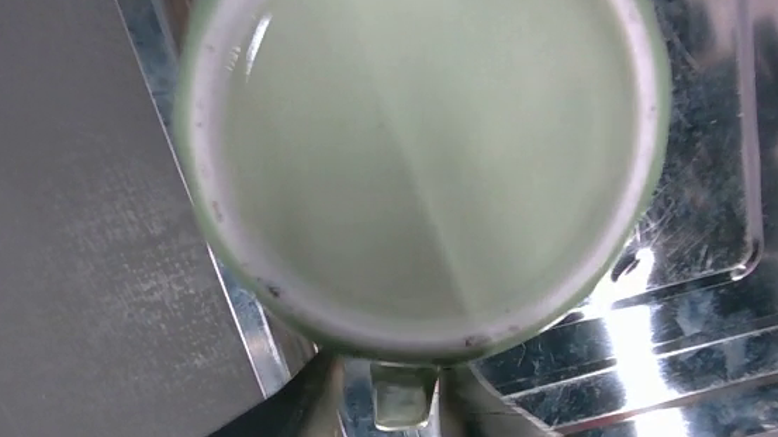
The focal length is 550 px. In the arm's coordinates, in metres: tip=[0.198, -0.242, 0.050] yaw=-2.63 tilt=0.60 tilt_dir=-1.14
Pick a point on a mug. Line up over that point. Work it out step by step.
Mug: pixel (421, 137)
Spot straight below the gripper: (386, 362)
Error right in the image ≈ 0.003 m
Error up in the image ≈ 0.059 m
Image right, in the arm's axes = (cos(yaw), sin(yaw)) = (cos(-2.63), sin(-2.63)) = (-0.872, -0.490)
Image up, in the arm's axes = (-sin(yaw), cos(yaw)) = (0.490, -0.872)
Move = error right × image right + error up × image up = 0.003 × (-0.872, -0.490) + 0.059 × (0.490, -0.872) = (0.026, -0.053) m
New position = tip + move = (0.198, -0.242) + (0.026, -0.053) = (0.224, -0.295) m
Length of the move = √(0.026² + (-0.053)²) = 0.059 m
Already lined up (within 0.02 m)? 0.059 ≥ 0.02, so no
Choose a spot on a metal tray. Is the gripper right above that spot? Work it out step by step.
Metal tray: pixel (692, 353)
Spot straight below the gripper: (386, 362)
Error right in the image ≈ 0.110 m
Error up in the image ≈ -0.016 m
Image right, in the arm's axes = (cos(yaw), sin(yaw)) = (cos(-2.63), sin(-2.63)) = (-0.872, -0.490)
Image up, in the arm's axes = (-sin(yaw), cos(yaw)) = (0.490, -0.872)
Move = error right × image right + error up × image up = 0.110 × (-0.872, -0.490) + (-0.016) × (0.490, -0.872) = (-0.104, -0.040) m
New position = tip + move = (0.198, -0.242) + (-0.104, -0.040) = (0.094, -0.282) m
Length of the move = √((-0.104)² + (-0.040)²) = 0.111 m
Lined up (within 0.02 m)? 0.111 ≥ 0.02, so no
